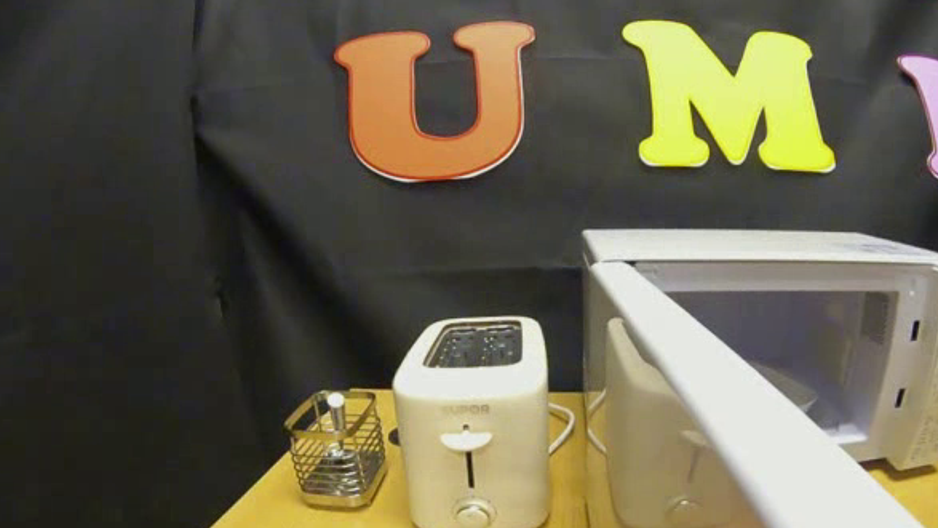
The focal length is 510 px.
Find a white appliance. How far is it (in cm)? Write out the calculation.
Position in the image: (475, 367)
Edges: (398, 431), (548, 424)
Apparent size = sqrt((548 - 398)^2 + (431 - 424)^2) = 150 px
Actual size ≈ 11.4 cm
Distance from the camera = focal length * actual size / apparent size = 510 * 11.4 / 150 = 38.8 cm
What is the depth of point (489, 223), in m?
0.739
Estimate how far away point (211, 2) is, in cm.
63.4
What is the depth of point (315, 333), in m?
0.806
